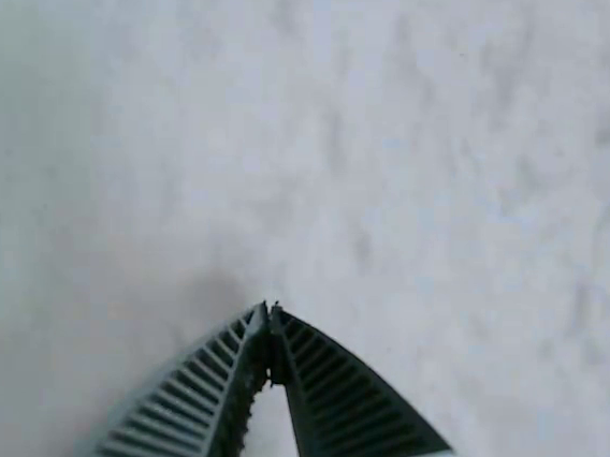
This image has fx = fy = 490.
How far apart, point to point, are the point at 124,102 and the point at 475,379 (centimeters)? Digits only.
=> 13.0
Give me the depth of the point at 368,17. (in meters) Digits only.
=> 0.147
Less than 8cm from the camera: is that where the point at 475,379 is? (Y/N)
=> N
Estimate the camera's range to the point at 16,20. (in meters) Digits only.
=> 0.144
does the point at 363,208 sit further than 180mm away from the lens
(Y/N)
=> N
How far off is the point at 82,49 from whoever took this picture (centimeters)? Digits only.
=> 14.5
